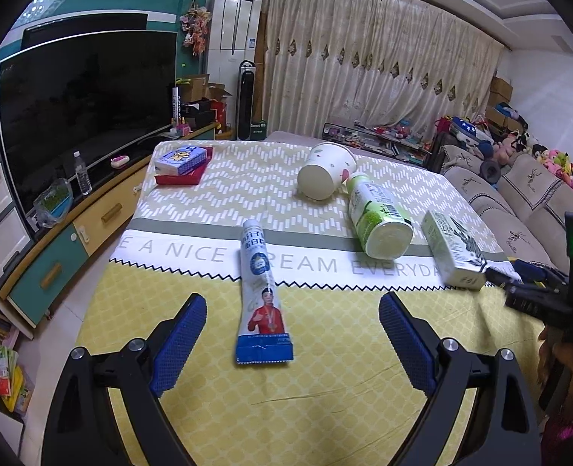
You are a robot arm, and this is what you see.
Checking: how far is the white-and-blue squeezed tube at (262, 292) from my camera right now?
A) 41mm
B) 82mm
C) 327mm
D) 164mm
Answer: D)
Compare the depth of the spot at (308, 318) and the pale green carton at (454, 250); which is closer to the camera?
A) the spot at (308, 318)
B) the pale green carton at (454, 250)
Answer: A)
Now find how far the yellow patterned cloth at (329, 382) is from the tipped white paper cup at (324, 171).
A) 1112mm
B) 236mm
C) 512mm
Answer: B)
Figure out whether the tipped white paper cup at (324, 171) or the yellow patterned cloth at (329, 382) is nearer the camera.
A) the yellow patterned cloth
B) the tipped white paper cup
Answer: A)
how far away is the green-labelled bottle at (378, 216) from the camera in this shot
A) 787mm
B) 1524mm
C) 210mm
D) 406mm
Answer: C)
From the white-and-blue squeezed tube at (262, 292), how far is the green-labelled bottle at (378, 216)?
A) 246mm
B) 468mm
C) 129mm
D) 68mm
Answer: C)
